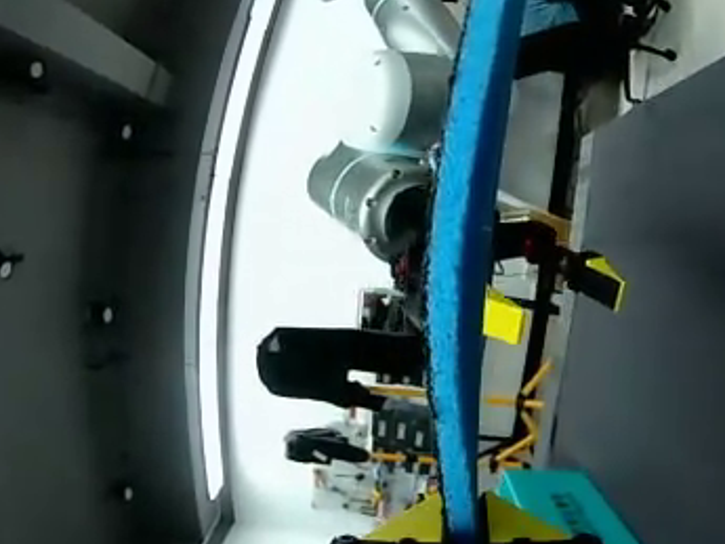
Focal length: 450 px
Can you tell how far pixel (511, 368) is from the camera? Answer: 314.5 centimeters
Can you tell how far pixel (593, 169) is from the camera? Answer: 83.9 centimeters
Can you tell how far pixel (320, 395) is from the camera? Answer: 215.2 centimeters
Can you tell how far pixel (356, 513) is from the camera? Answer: 336.5 centimeters
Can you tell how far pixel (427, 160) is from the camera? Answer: 44.4 centimeters
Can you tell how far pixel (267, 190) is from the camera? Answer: 328.2 centimeters
